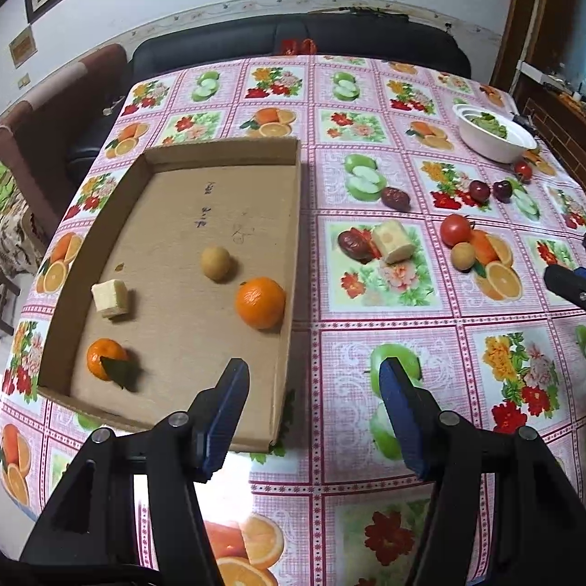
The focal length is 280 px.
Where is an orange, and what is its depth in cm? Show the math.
Location: (260, 297)
Endpoints: (255, 328), (263, 277)
Apparent size = √((263 - 255)² + (328 - 277)²) = 52 px
True size ≈ 3.6 cm
Depth = focal length × true size / apparent size = 280 × 3.6 / 52 = 19.4 cm
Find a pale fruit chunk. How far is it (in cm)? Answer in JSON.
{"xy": [110, 295], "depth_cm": 18.9}
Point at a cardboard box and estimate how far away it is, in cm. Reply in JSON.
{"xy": [232, 194], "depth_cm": 28.1}
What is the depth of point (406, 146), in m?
0.341
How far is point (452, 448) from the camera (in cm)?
6.1
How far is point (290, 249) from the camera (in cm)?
22.5
